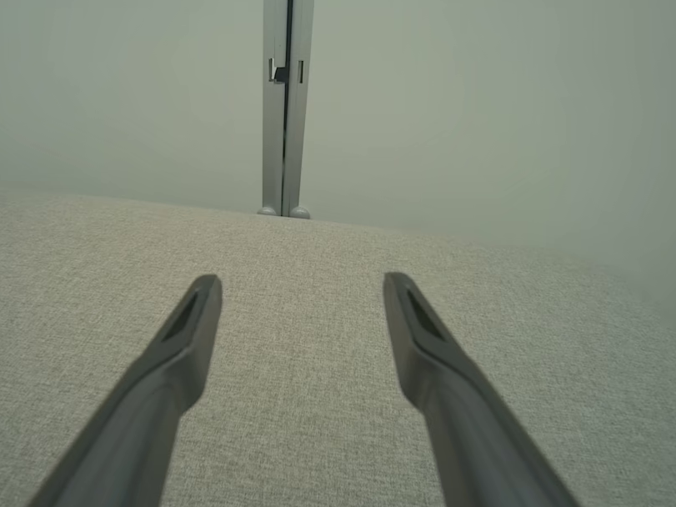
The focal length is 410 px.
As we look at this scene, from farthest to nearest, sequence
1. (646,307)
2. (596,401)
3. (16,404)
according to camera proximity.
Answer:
1. (646,307)
2. (596,401)
3. (16,404)

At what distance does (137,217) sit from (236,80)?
0.661ft

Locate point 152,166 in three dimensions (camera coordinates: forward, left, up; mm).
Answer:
(534, 251, 119)

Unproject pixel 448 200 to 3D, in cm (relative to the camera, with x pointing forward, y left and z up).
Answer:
(55.2, -14.1, 6.9)

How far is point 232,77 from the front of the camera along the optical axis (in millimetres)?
469

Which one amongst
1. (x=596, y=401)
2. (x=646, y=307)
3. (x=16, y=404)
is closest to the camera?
(x=16, y=404)

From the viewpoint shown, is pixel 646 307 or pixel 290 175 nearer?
pixel 646 307

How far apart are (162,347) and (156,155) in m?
0.514

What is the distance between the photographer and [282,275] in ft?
1.085

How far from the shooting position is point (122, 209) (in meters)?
0.409

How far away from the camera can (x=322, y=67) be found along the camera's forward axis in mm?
468

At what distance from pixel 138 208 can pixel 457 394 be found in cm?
42.0

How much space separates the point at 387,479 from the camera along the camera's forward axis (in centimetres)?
20.4

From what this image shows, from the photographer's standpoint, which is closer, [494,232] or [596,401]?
[596,401]

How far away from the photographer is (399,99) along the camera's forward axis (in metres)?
0.486

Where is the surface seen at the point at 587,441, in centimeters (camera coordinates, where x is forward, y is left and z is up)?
(24.5, -13.8, -10.5)

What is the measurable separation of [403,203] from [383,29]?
21.0 cm

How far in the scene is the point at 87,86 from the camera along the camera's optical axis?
48.3 centimetres

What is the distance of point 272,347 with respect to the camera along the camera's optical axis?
0.855ft

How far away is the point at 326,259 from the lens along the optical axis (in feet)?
1.193

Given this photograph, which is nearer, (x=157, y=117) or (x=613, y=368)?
(x=613, y=368)

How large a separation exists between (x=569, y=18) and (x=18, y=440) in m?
0.577

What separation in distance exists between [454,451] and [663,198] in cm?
60.8
